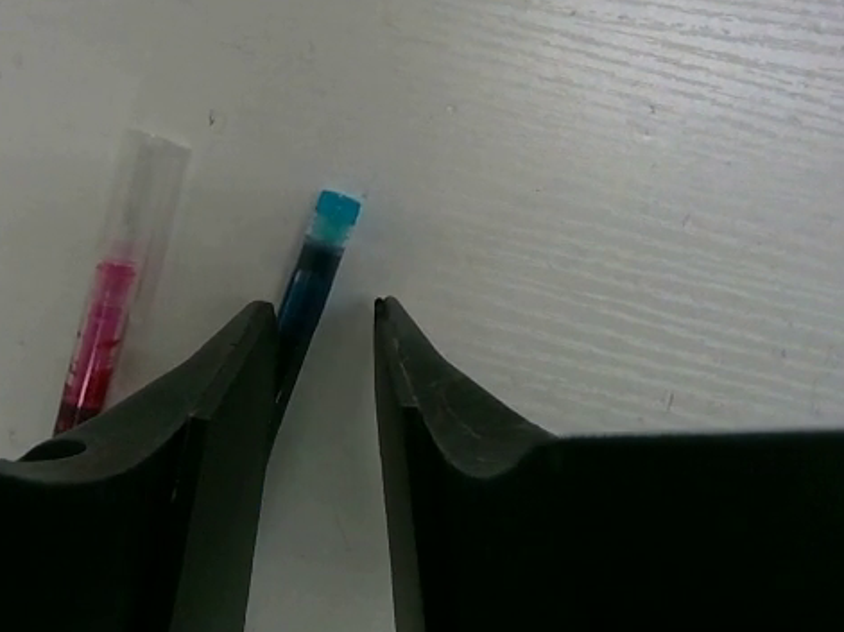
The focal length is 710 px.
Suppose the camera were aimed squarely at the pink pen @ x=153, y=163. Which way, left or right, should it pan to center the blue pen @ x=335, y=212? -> Right.
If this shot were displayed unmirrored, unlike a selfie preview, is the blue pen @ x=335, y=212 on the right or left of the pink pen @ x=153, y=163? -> Right.
